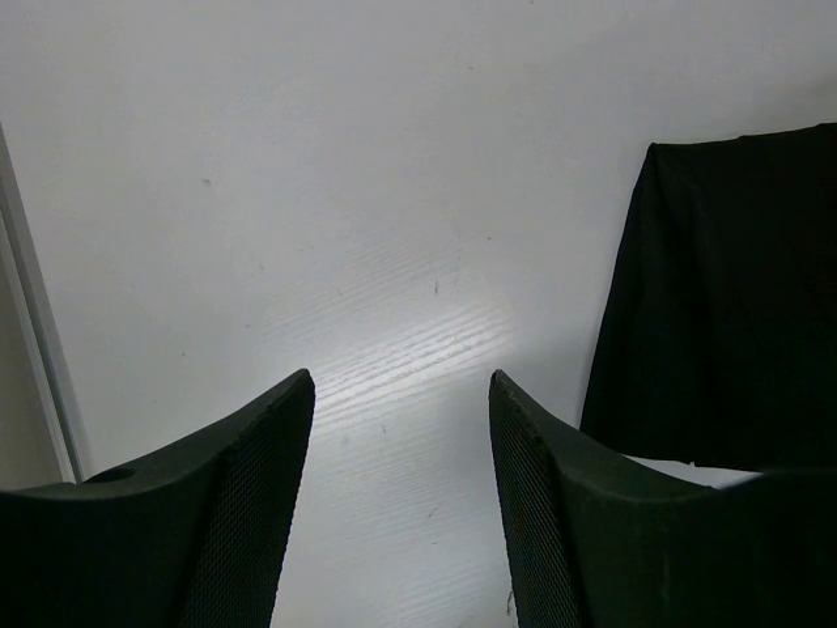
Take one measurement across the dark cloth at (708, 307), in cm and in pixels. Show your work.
True size ~ 20.8 cm
Endpoints: (708, 143), (708, 465)
Apparent size = 465 - 143 = 322 px
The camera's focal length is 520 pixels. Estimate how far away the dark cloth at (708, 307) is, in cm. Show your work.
Depth = focal length * true size / apparent size = 520 * 20.8 / 322 = 33.6 cm
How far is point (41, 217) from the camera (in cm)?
40.7
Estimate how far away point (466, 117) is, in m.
0.365
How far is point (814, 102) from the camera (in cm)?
33.4
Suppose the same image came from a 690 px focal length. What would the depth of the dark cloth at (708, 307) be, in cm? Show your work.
Depth = focal length * true size / apparent size = 690 * 20.8 / 322 = 44.6 cm
